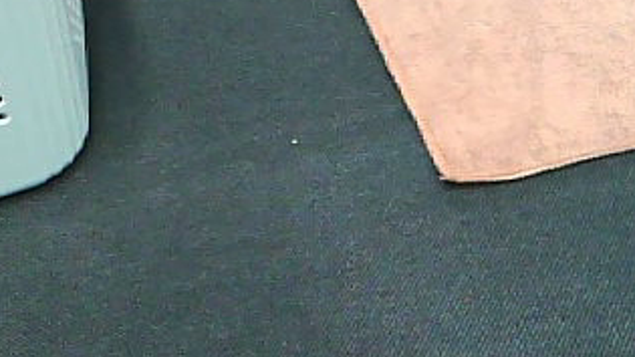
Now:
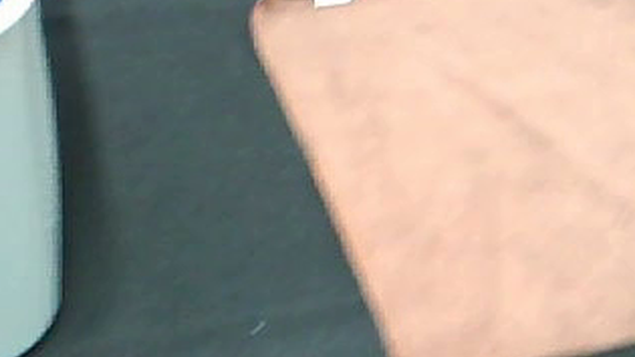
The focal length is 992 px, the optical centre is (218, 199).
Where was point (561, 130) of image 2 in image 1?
out of view
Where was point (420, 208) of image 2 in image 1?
[459, 18]
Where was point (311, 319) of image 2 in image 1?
[348, 131]
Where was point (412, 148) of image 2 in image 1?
out of view
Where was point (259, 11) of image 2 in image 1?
out of view
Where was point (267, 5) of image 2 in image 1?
out of view
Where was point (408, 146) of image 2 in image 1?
out of view
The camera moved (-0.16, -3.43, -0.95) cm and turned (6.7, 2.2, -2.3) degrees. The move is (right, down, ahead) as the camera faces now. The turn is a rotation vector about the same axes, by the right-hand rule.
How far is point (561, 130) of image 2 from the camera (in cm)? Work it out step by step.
Match in image 1: out of view, so can't triangulate
Estimated depth ≈ 60.7 cm
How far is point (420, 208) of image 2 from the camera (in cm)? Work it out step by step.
Match in image 1: (459, 18)
Lens distortion: small
Without the rotation = (459, 18) rotated by (-6.7, -2.2, 2.3) degrees = (421, 146)
Disparity in y = 146 - 208 = -62 px
Pixels from centre = 146 - 199 = -53 px
Depth = (focal length * move down - pixels from centre * move ahead) / disparity = (992 * (-3.43) - (-53) * (-0.95)) / (-62) = (-3402.56 - 50.35) / (-62) = -3452.91 / (-62) = 55.7 cm
